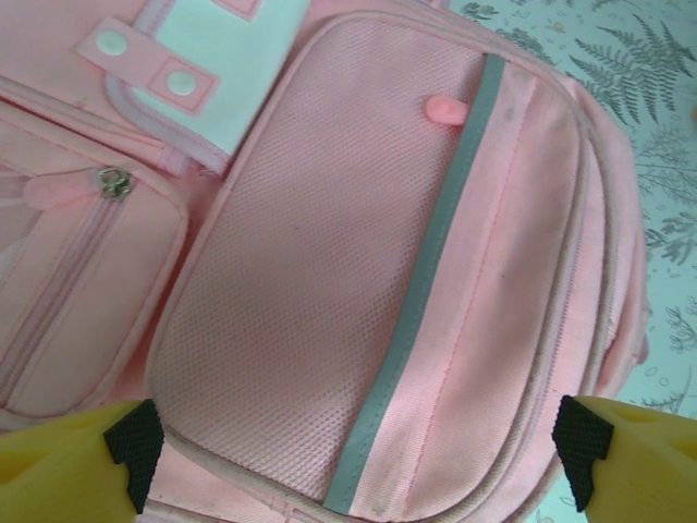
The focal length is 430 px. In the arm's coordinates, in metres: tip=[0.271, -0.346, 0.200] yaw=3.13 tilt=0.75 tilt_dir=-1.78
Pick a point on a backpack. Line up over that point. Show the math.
Backpack: pixel (332, 228)
Going straight down, the gripper lands at: (331, 405)
Offset right in the image ~ 0.001 m
Offset up in the image ~ 0.066 m
Image right, in the arm's axes = (cos(yaw), sin(yaw)) = (cos(3.13), sin(3.13)) = (-1.000, 0.012)
Image up, in the arm's axes = (-sin(yaw), cos(yaw)) = (-0.012, -1.000)
Move = offset right * image right + offset up * image up = 0.001 * (-1.000, 0.012) + 0.066 * (-0.012, -1.000) = (-0.002, -0.066) m
Target = tip + move = (0.271, -0.346) + (-0.002, -0.066) = (0.269, -0.412) m
Length of the move = sqrt((-0.002)**2 + (-0.066)**2) = 0.066 m
Lined up before moving (within 0.02 m)? 0.066 >= 0.02, so no
